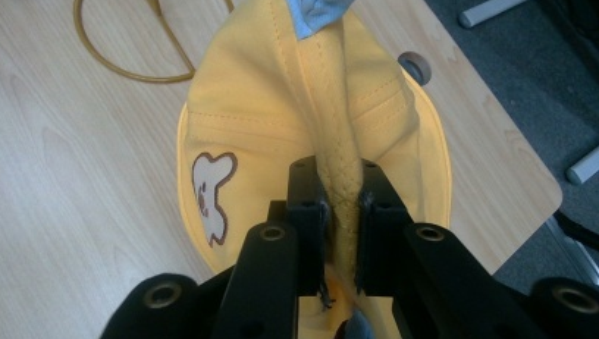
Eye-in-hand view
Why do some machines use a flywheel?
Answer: A flywheel stores rotational energy and helps keep the machine's speed steady.
how far away is the spot at (546, 35) from the camera in this shot
No need to be exact. Don't use digits.
Answer: One hundred forty-one centimetres.
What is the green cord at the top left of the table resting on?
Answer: The cord is tan, not green; it's on the wooden tabletop.
What's the range from the camera to the spot at (331, 97)? No need to be exact. Don't use digits.
Answer: Nine centimetres.
Relative to the camera, is the hat @ (313, 119) farther off than the spot at (570, 65)? Reply YES or NO.
Answer: NO.
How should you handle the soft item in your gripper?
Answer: Grip gently and lift slowly, without tugging the stitching.
Pick the farther one: the spot at (18, 250) or the spot at (573, 19).
Answer: The spot at (573, 19).
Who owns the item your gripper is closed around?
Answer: I can't tell from the photo who it belongs to.
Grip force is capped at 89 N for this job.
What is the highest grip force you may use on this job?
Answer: You may use at most 89 N of grip force.
